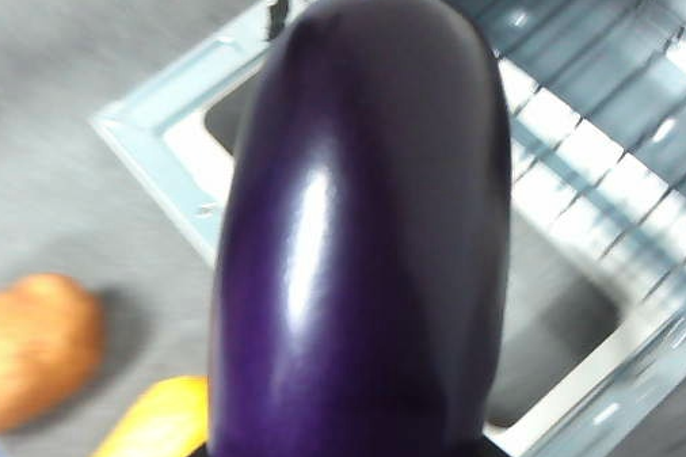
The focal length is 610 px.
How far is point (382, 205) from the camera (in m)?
0.078
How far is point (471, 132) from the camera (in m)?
0.087
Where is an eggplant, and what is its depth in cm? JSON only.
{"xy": [361, 299], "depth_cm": 7.7}
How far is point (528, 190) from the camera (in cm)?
33.7
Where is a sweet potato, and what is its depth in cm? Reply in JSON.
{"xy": [15, 355], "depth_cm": 27.9}
